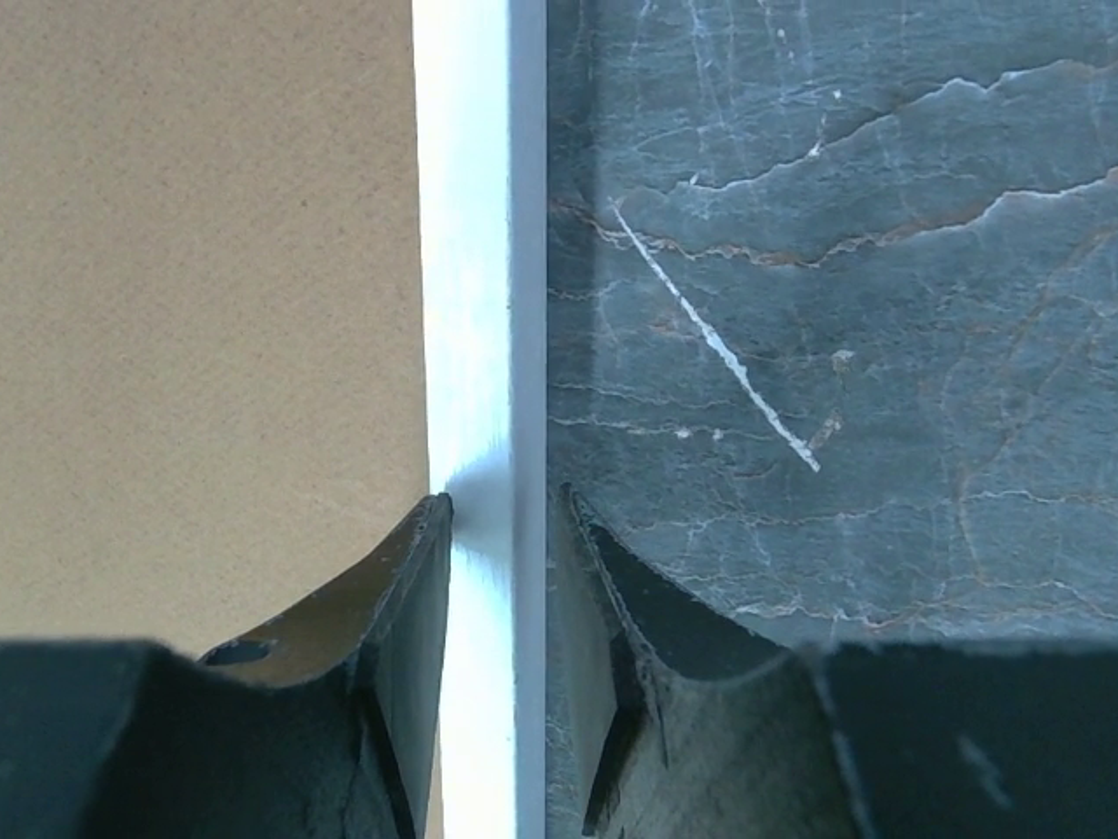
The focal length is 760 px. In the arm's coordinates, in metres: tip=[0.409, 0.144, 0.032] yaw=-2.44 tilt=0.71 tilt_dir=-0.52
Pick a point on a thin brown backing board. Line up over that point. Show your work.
Thin brown backing board: pixel (96, 366)
Going straight down, the gripper lands at: (517, 488)
Error right in the picture: about -0.110 m
Error up in the picture: about 0.021 m
Picture right, in the arm's axes = (cos(yaw), sin(yaw)) = (cos(-2.44), sin(-2.44)) = (-0.764, -0.645)
Picture up, in the arm's axes = (-sin(yaw), cos(yaw)) = (0.645, -0.764)
Move = error right * picture right + error up * picture up = -0.110 * (-0.764, -0.645) + 0.021 * (0.645, -0.764) = (0.098, 0.055) m
New position = tip + move = (0.409, 0.144) + (0.098, 0.055) = (0.507, 0.199) m
Distance to move = sqrt(0.098^2 + 0.055^2) = 0.112 m
Lined up before the move (within 0.02 m)? 0.112 >= 0.02, so no
